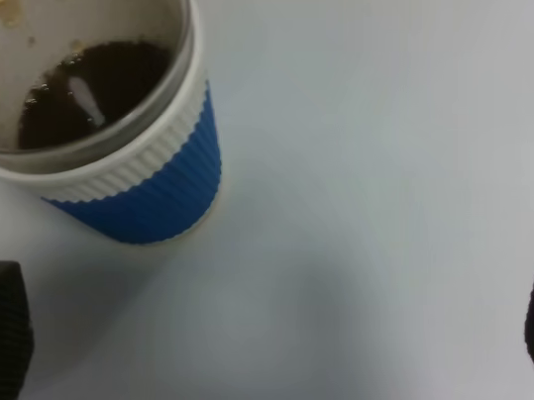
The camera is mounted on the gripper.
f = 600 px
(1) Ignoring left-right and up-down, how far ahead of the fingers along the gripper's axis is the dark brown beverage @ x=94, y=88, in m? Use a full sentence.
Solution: Looking down the gripper's axis, the fingertips are behind the dark brown beverage @ x=94, y=88 by 0.102 m.
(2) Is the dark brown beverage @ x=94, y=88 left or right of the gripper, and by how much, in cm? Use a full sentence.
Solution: With respect to the gripper tips, the lateral displacement of the dark brown beverage @ x=94, y=88 is 6.1 cm to the left.
